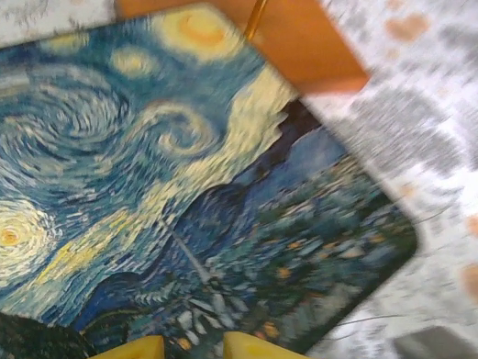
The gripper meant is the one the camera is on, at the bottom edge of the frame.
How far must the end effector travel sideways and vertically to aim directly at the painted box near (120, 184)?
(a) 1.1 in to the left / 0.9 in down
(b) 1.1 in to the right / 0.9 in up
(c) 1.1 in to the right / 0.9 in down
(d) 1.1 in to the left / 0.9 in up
d
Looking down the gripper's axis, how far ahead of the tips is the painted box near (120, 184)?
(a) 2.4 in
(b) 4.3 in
a
